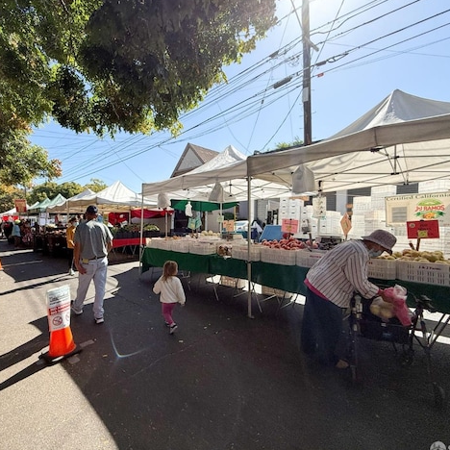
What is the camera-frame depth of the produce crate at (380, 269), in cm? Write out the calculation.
Edge pixels: (368, 269), (396, 269)
True size parallel to the image plane ≈ 36.4 cm
Size in the image = 396 − 368 = 28 px
Focal length ≈ 260 px
Distance = focal length × true size / size in the image = 260 × 36.4 / 28 = 338.0 cm
